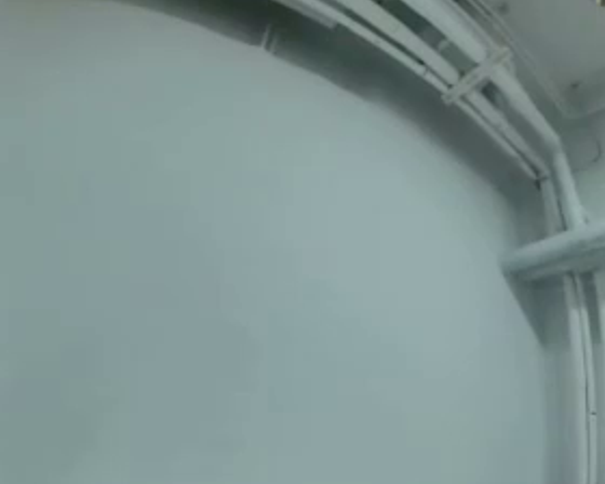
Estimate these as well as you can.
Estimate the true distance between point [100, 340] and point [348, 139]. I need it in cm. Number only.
122.6

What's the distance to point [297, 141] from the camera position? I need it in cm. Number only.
134.3

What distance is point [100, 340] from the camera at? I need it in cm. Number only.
76.1

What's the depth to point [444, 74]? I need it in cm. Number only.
155.2

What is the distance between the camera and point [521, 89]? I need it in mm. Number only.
1514

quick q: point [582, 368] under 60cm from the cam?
nope

